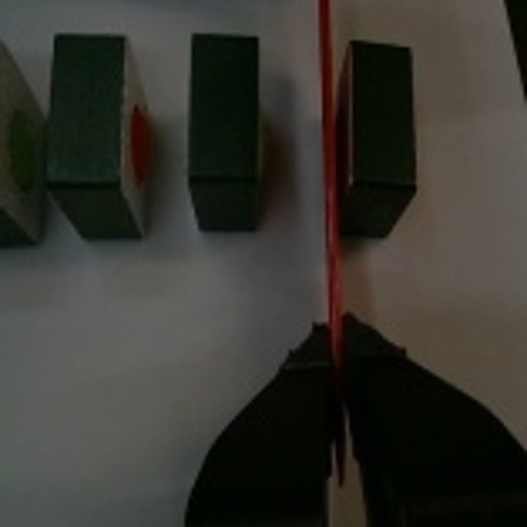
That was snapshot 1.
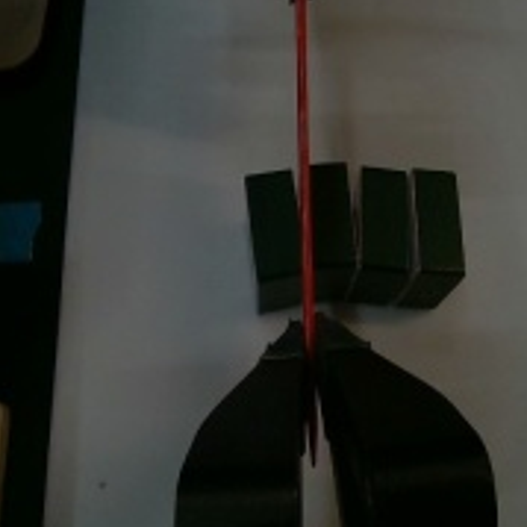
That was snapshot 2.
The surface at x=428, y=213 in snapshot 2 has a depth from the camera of 16.8 centimeters.
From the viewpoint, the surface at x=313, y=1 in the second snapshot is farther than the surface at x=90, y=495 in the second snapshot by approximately 7.8 centimeters.
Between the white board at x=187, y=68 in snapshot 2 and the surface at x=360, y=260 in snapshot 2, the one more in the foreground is the surface at x=360, y=260 in snapshot 2.
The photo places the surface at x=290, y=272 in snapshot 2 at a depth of 16.9 centimeters.
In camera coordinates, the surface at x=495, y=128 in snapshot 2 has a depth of 23.0 centimeters.
